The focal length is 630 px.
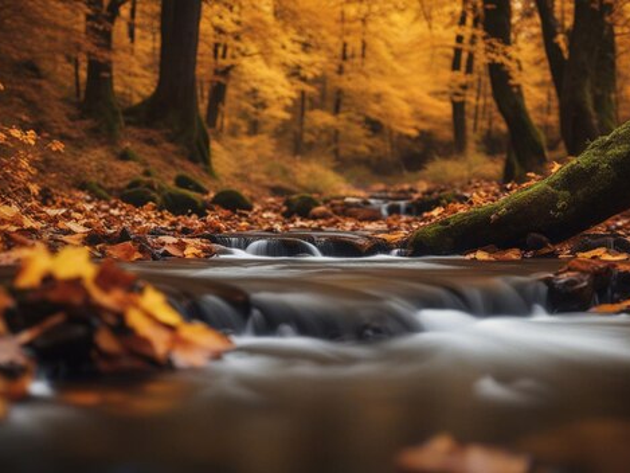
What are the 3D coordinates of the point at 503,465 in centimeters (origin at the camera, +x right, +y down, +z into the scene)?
(50, 61, 167)

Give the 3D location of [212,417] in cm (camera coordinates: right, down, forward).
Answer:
(-33, 58, 203)

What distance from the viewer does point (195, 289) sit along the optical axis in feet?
11.2

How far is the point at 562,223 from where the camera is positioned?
5922 mm

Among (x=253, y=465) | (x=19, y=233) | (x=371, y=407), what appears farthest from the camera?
(x=19, y=233)

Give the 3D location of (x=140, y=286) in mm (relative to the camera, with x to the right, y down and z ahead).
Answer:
(-828, 239, 3014)

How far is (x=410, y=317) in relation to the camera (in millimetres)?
3542

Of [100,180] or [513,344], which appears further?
[100,180]

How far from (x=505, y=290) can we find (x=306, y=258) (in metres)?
2.89

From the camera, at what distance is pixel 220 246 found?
6.84m

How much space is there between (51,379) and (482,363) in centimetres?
180

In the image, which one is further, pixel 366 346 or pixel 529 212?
pixel 529 212

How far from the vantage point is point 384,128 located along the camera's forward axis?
34.9m

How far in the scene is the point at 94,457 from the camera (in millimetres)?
1695

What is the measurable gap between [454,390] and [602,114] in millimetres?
11843

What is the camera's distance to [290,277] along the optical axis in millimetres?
4554

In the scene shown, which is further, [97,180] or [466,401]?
[97,180]

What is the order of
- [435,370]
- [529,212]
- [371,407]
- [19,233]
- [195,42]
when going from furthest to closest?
[195,42], [529,212], [19,233], [435,370], [371,407]

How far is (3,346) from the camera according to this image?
2.01 m

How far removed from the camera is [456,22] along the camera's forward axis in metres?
17.3

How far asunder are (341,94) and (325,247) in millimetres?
25127

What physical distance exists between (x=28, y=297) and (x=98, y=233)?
11.4 feet

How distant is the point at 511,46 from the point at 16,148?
1017 centimetres
